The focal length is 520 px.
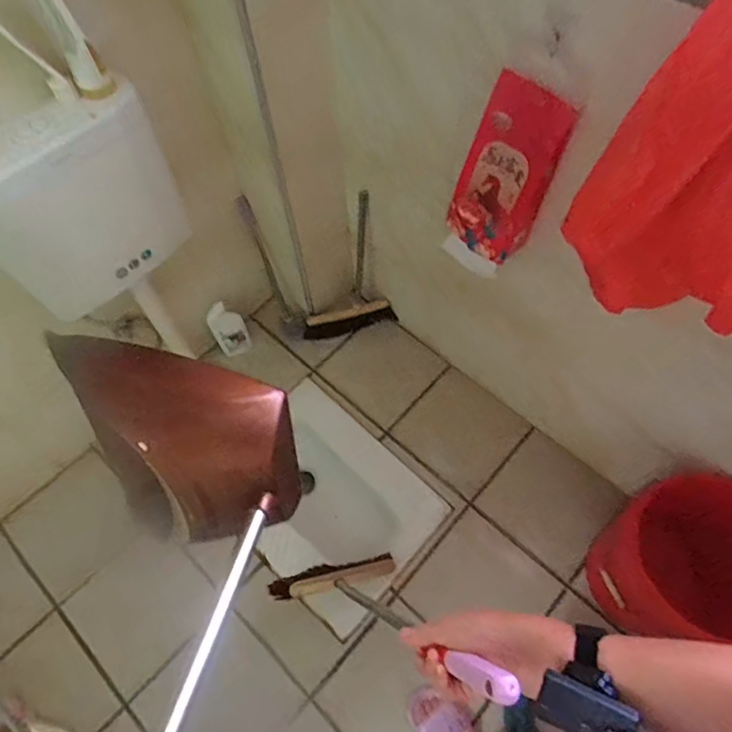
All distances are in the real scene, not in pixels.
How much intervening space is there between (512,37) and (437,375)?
958mm

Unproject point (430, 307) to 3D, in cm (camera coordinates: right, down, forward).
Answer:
(18.4, -16.6, 147.0)

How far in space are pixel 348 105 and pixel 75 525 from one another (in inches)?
50.57

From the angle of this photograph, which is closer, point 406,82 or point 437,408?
point 406,82

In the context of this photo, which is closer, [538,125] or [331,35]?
[538,125]

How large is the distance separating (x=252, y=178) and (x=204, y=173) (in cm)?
11.5

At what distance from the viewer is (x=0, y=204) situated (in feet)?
2.77

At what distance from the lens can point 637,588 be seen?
103.9cm

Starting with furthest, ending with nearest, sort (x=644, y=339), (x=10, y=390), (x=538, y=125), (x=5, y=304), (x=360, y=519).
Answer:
(x=360, y=519) → (x=10, y=390) → (x=5, y=304) → (x=644, y=339) → (x=538, y=125)

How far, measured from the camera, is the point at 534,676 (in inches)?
18.01

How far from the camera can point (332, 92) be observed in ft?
3.80

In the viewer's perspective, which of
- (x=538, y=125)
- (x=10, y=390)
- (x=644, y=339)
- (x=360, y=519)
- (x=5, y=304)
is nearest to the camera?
(x=538, y=125)

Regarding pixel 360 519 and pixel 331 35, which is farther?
pixel 360 519

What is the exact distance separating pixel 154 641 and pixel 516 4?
1.52 meters

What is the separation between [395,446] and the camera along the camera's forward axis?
149.0cm

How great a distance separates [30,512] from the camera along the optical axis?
1.34 metres

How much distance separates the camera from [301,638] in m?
1.25

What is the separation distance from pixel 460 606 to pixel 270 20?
1506 millimetres

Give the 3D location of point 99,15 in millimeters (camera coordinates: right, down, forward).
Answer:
(-485, -639, 943)

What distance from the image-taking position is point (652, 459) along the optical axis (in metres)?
1.23

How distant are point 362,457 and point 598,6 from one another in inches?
45.66

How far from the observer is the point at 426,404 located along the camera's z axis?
5.122 feet

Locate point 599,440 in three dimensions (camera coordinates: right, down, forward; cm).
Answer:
(59.9, 19.0, 132.3)
